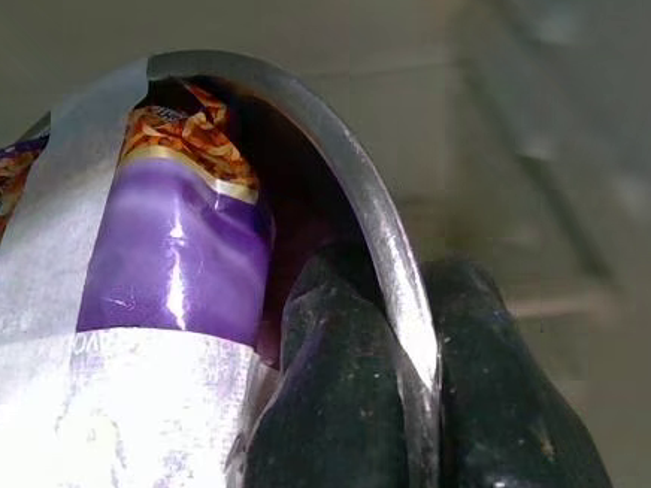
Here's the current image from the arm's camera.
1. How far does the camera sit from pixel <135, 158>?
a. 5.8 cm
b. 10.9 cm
b
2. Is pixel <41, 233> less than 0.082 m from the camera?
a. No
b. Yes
a
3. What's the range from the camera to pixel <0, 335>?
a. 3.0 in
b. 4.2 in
b
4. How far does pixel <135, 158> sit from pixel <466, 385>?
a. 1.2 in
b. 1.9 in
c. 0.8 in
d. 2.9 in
d
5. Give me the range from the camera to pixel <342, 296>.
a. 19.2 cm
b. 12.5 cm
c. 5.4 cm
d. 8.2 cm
d
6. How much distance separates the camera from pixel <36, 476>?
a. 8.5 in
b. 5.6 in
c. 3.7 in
c
